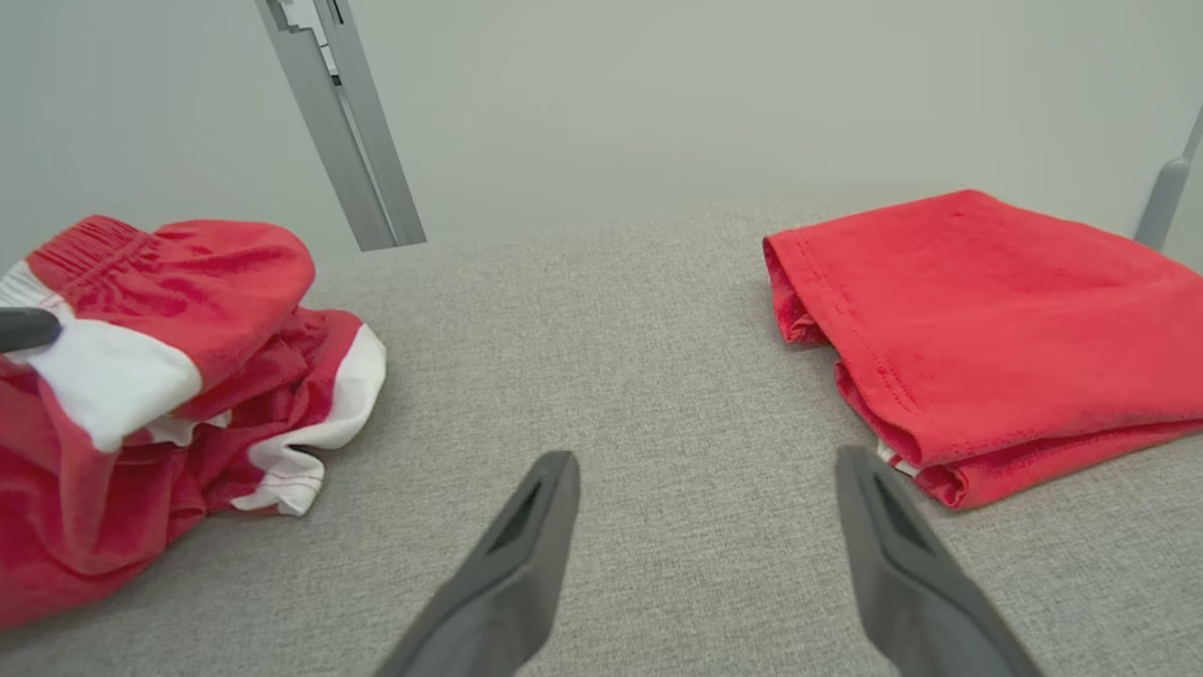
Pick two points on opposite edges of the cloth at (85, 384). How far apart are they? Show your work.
Real size ≈ 10.4 cm
Endpoints: (31, 253), (157, 555)
Size in pixels = √((157 − 31)² + (555 − 253)²) = 327 px
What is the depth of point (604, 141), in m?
0.70
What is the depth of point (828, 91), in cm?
70.2
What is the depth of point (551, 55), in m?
0.64
